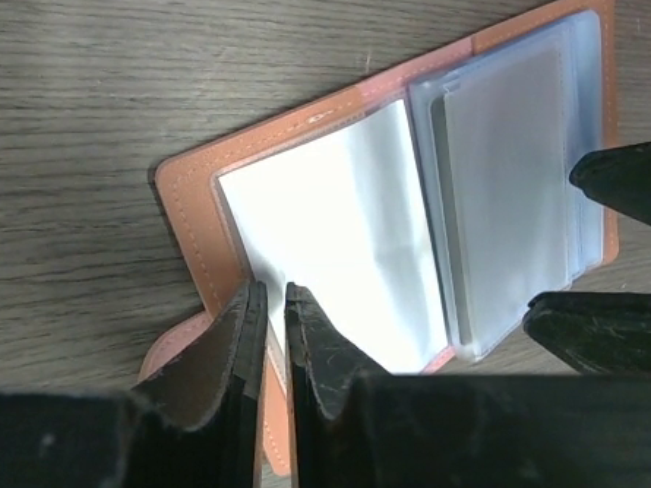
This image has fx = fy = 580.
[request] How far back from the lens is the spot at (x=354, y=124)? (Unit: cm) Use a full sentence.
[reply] The camera sees the spot at (x=354, y=124) at a depth of 15.7 centimeters.
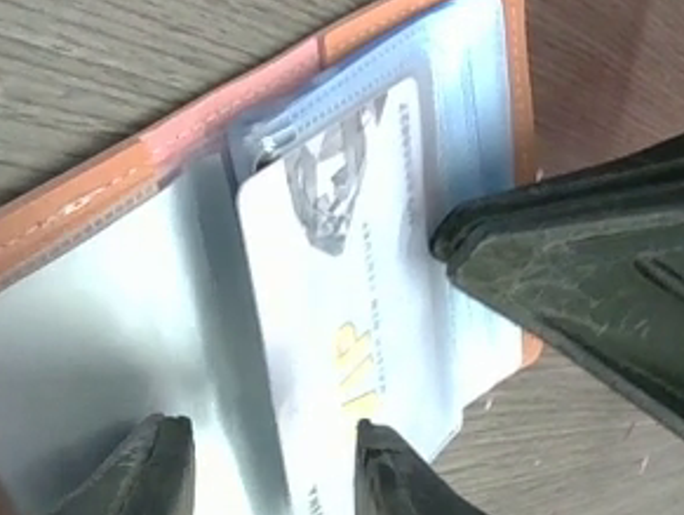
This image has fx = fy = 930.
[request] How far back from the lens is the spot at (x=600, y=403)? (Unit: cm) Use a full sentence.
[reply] The camera sees the spot at (x=600, y=403) at a depth of 32.4 centimeters.
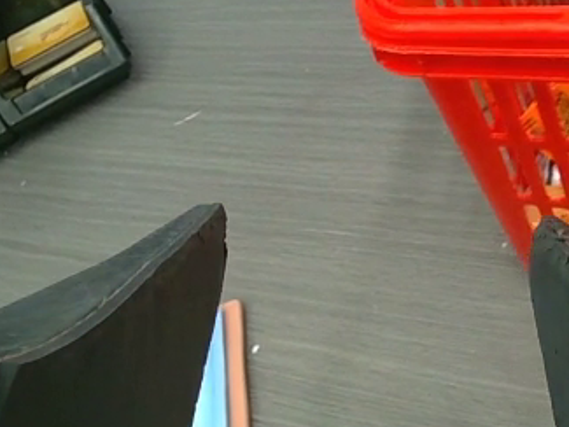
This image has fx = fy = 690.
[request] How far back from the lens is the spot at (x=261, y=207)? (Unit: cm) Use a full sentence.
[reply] The camera sees the spot at (x=261, y=207) at a depth of 52.2 centimeters.
